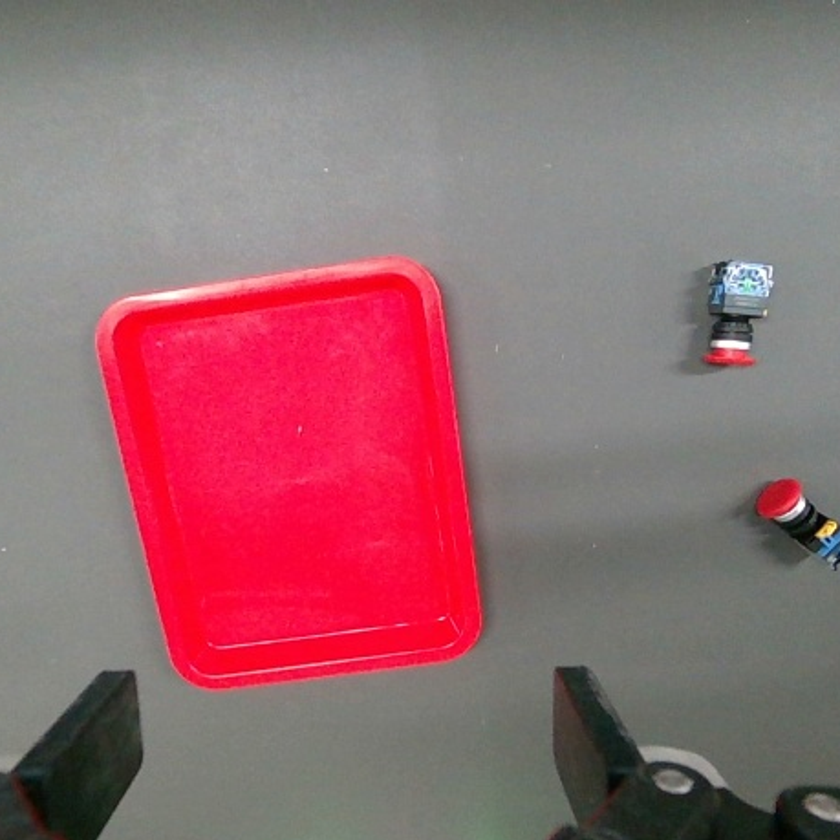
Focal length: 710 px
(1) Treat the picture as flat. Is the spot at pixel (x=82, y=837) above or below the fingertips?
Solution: below
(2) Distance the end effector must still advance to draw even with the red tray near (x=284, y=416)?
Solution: about 42.0 centimeters
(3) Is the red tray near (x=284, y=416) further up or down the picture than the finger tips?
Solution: up
